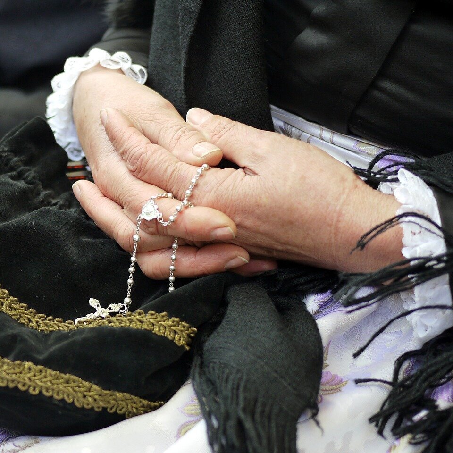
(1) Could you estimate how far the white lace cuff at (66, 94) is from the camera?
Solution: Roughly 17.2 inches.
